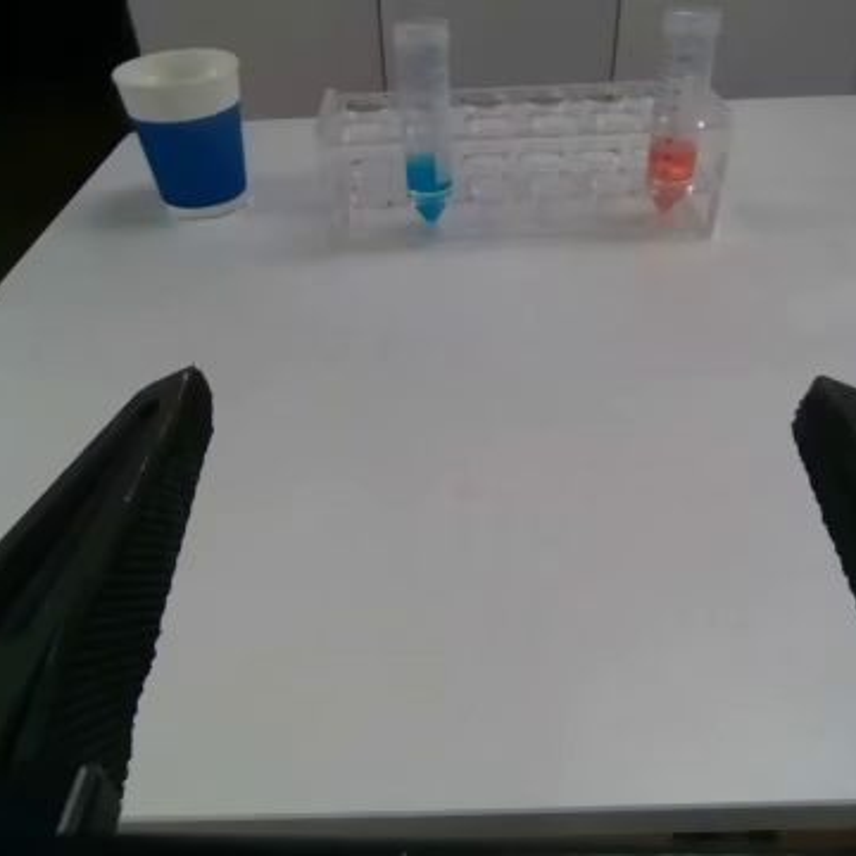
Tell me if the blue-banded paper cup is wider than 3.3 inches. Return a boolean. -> false
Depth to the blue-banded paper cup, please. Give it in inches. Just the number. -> 18.0
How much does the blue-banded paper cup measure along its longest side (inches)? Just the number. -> 4.2
